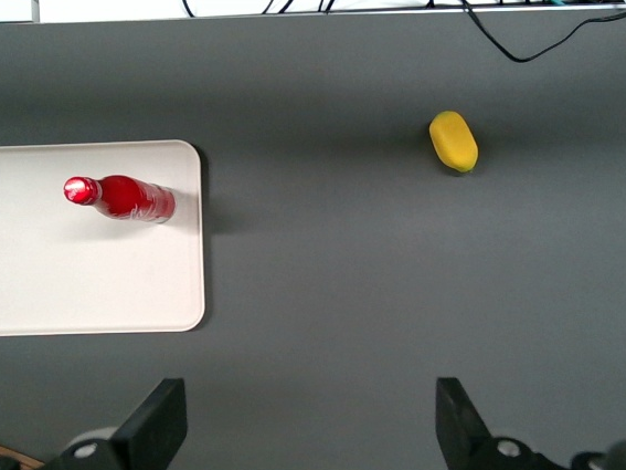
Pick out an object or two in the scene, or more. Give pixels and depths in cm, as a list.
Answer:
- coke bottle (120, 197): 47.9 cm
- yellow lemon (454, 141): 54.5 cm
- cream tray (74, 278): 61.7 cm

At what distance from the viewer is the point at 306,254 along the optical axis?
599 mm

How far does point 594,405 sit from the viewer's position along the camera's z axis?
0.57 metres

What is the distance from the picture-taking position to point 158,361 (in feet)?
2.00

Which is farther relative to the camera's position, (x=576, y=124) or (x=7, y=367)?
(x=7, y=367)

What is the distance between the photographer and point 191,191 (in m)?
0.61

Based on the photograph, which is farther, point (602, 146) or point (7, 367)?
point (7, 367)

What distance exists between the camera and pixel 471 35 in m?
0.59

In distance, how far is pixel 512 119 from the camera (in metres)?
0.59

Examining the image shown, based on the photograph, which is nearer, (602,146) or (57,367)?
(602,146)

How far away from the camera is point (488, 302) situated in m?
0.58

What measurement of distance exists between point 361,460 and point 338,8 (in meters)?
0.64

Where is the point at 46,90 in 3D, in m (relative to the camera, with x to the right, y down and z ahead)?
(-0.380, -0.207, 0.623)

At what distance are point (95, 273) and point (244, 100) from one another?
32.5 centimetres

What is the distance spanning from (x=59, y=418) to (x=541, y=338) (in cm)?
69.3

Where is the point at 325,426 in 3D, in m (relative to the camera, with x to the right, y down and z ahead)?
(0.017, 0.269, 0.594)

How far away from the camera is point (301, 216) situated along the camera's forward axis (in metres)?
0.60

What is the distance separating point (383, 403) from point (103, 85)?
0.60 metres
